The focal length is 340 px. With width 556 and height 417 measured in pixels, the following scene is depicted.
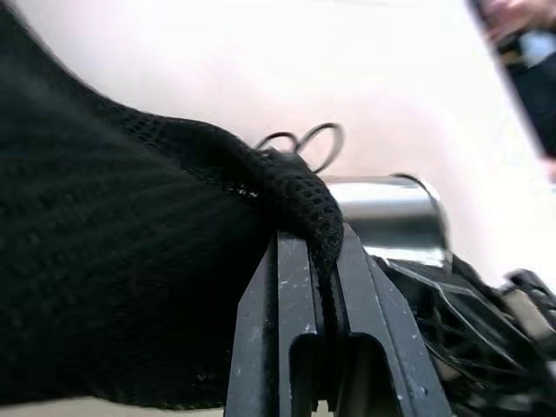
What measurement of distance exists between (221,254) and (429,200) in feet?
0.312

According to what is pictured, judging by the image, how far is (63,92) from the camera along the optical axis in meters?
0.099

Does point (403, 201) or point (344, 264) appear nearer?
point (344, 264)

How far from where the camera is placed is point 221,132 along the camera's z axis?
0.108m

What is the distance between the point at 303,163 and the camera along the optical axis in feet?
0.299

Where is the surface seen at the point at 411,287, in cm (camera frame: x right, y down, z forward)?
(3.7, 2.1, 9.5)

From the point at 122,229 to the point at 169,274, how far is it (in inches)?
0.54

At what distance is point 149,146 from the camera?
0.104m

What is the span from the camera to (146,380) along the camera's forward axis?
72 millimetres

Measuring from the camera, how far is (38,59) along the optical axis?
10.1 cm

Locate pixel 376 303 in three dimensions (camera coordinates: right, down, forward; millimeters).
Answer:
(18, 17, 61)

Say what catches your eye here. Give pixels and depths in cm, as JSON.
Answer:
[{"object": "black drawstring pouch", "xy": [130, 261], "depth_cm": 7.0}, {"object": "shiny cup", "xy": [387, 218], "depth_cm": 11.3}]

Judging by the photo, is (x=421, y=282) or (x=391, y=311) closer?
(x=391, y=311)

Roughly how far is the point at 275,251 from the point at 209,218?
0.021 m

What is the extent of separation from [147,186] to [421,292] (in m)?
0.078

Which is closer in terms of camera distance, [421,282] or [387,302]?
[387,302]

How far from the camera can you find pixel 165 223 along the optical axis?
0.078 m

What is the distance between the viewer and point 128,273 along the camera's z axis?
0.069 meters
